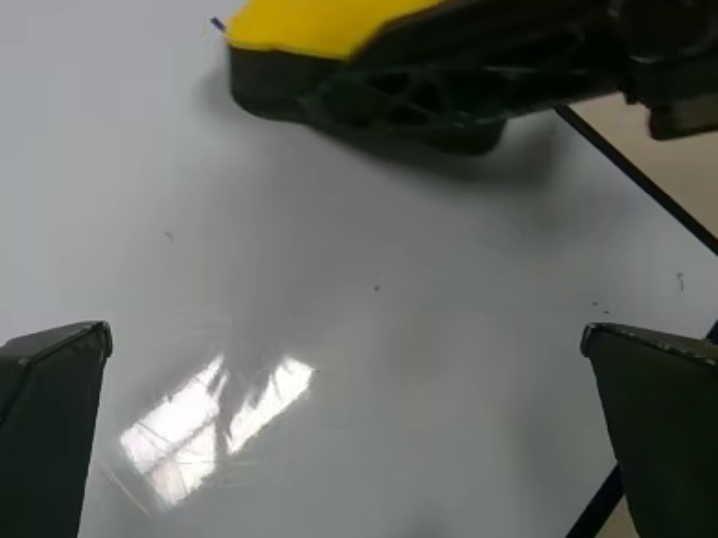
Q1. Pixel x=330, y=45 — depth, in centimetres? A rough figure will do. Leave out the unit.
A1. 16

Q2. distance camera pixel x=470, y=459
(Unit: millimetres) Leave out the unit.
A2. 150

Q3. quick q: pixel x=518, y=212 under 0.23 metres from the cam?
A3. Yes

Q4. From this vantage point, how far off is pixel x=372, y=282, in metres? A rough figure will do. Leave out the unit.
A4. 0.17

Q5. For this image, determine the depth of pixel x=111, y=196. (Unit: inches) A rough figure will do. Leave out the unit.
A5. 6

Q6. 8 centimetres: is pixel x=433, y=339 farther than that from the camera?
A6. Yes

